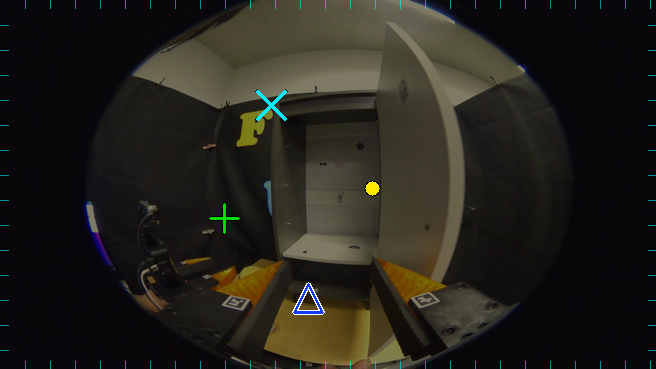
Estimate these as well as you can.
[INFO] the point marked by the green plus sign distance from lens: 93 cm
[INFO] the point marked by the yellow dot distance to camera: 71 cm
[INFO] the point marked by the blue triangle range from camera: 64 cm
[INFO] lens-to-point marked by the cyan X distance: 85 cm
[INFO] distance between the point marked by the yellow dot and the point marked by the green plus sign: 95 cm
